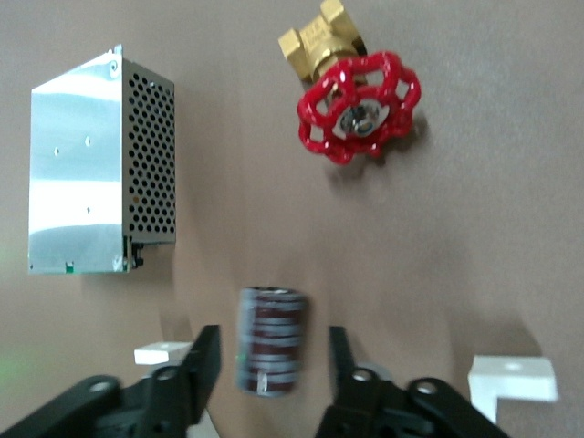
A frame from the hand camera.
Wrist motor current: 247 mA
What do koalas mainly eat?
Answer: Eucalyptus leaves
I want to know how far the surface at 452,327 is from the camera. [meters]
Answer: 0.148 m, roughly.
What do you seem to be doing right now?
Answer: Reaching to grasp a small cylinder
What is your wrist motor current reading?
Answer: 247 mA
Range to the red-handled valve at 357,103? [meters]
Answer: It's about 0.128 m away.
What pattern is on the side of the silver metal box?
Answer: One side has rows of small dark round holes.
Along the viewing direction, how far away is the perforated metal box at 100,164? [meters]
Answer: That's 0.203 m.
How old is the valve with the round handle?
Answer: I can't tell its age from the photo.
